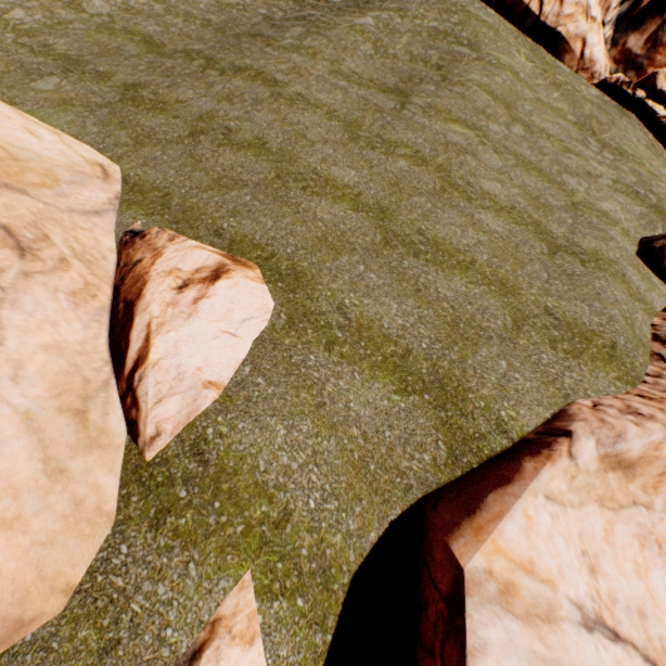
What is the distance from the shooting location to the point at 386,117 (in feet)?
36.2

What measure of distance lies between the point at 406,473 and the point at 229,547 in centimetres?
233

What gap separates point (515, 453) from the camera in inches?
187

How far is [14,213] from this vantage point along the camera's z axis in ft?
17.6

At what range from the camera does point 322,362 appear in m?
5.20

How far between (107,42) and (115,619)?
17718 mm

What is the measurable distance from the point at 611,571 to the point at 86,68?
17.5 m

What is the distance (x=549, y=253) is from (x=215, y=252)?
7.55m

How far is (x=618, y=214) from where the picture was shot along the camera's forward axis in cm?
1091

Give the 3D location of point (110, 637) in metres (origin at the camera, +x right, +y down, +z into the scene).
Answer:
(-1.94, 2.65, 2.97)

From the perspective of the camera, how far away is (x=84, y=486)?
360 centimetres

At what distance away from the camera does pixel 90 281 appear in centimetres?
551

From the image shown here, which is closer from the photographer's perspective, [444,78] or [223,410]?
[223,410]

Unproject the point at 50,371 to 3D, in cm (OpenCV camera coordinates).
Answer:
(-345, 47, 420)

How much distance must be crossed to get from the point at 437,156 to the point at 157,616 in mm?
11289

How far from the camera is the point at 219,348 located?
493cm

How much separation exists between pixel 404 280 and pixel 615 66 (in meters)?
23.9

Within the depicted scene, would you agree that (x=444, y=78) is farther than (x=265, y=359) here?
Yes

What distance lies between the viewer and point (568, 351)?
6424 mm

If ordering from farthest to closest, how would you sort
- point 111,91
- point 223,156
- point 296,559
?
point 111,91, point 223,156, point 296,559

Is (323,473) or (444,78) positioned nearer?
(323,473)

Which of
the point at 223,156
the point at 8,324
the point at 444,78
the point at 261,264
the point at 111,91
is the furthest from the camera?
the point at 444,78

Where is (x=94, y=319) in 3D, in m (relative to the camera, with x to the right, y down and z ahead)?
(-3.53, -0.20, 5.12)
